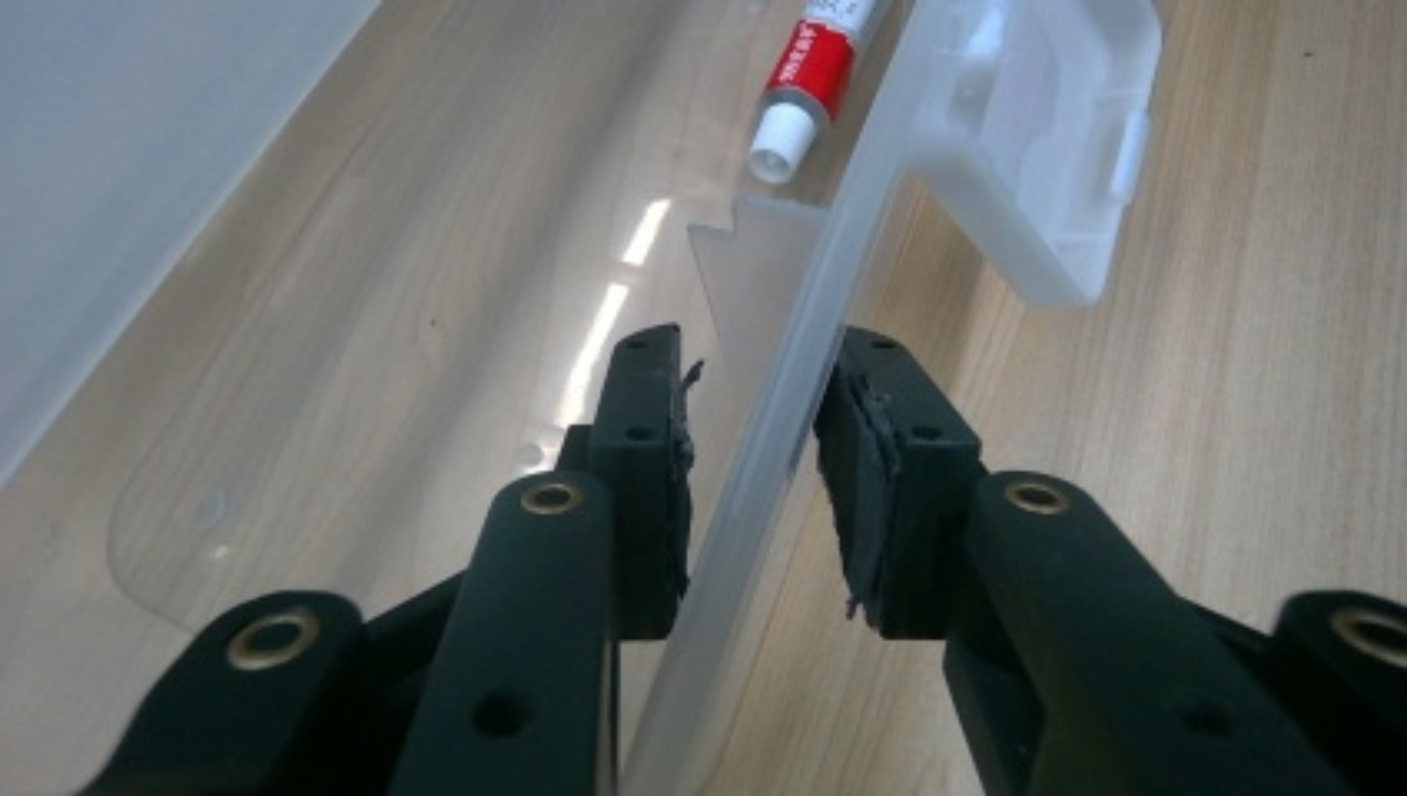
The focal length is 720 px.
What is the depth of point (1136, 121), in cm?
14.0
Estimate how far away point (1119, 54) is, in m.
0.142
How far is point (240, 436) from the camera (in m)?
0.198
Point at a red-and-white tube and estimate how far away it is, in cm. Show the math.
Location: (808, 81)
Endpoints: (774, 67), (840, 98)
Span in the image = sqrt((840 - 774)^2 + (98 - 67)^2) = 73 px
Physical span ≈ 2.0 cm
Depth = focal length * physical span / span in the image = 720 * 2.0 / 73 = 19.7 cm
